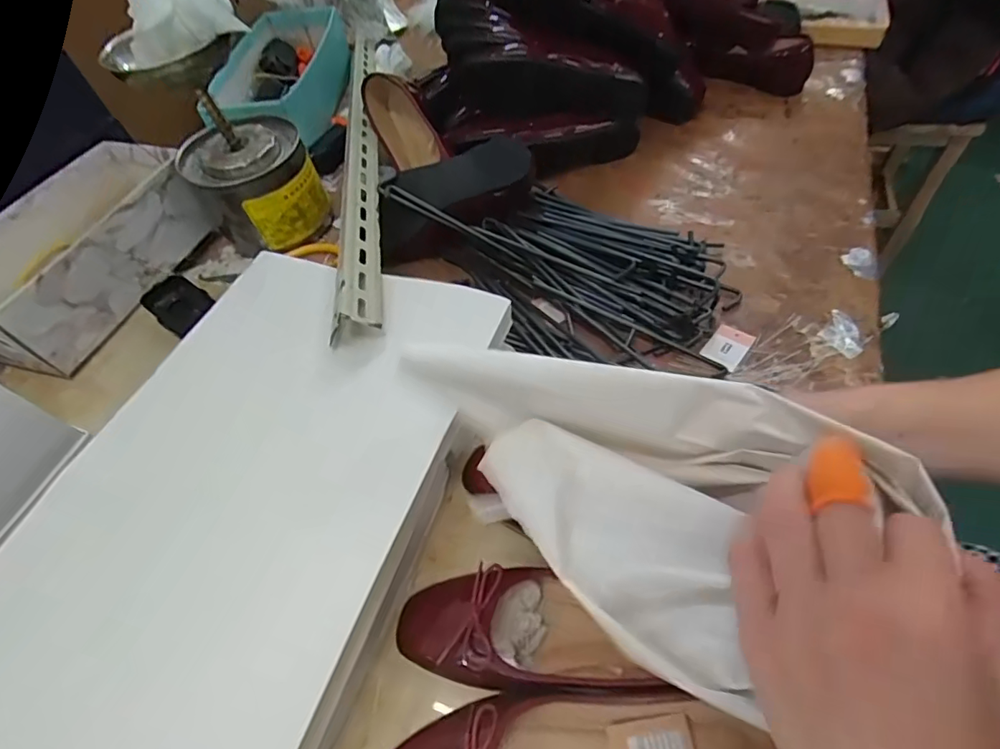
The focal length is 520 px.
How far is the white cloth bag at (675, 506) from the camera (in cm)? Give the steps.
Edge pixels: (401, 365), (763, 717)
Real span ≈ 25.2 cm
Span in pixels = √((763 − 401)² + (717 − 365)²) = 505 px
Distance from the camera = focal length × real span ÷ span in pixels = 520 × 25.2 ÷ 505 = 25.9 cm
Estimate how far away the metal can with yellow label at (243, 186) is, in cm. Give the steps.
Edge pixels: (232, 123), (292, 248)
Real span ≈ 16.7 cm
Span in pixels = √((292 − 232)² + (248 − 123)²) = 139 px
Distance from the camera = focal length × real span ÷ span in pixels = 520 × 16.7 ÷ 139 = 62.5 cm
